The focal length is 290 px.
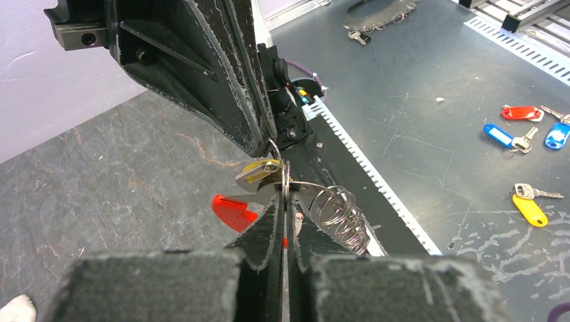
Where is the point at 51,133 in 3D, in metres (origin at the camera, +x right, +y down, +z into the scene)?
(-0.600, -0.073, 0.725)

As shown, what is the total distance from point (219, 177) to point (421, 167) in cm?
33.6

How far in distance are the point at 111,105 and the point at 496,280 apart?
2.800ft

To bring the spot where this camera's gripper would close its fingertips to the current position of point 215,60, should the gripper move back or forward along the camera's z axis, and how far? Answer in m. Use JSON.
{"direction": "back", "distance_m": 0.034}

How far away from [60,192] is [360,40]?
701 millimetres

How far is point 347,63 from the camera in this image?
0.599 metres

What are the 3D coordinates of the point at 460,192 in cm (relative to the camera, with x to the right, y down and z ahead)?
(24.2, 4.3, 41.0)

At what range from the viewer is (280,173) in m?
0.142

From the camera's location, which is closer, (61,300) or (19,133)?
(61,300)

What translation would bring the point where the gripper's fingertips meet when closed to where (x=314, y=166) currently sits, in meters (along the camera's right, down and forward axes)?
(0.043, -0.011, 0.338)

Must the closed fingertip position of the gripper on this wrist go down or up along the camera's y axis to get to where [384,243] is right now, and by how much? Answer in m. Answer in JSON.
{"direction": "down", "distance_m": 0.093}

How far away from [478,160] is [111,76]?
0.778 meters

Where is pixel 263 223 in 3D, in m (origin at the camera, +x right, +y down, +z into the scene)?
(-0.009, 0.021, 0.101)

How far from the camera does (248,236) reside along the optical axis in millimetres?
90

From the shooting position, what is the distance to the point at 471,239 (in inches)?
14.78

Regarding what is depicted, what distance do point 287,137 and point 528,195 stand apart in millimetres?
360

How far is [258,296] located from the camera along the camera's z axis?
0.049m

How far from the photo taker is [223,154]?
1.796 ft

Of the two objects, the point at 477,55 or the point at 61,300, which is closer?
the point at 61,300

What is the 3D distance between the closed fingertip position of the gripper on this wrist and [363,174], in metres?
0.330

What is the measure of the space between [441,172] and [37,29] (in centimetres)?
78.8

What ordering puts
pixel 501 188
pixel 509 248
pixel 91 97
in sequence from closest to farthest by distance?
pixel 509 248
pixel 501 188
pixel 91 97

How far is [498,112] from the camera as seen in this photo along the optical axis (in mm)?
463

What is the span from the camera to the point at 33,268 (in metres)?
0.507

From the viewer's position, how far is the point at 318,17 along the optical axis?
0.708 m

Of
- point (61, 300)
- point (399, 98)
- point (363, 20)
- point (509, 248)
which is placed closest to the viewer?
point (61, 300)

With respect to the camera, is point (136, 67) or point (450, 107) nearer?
point (136, 67)
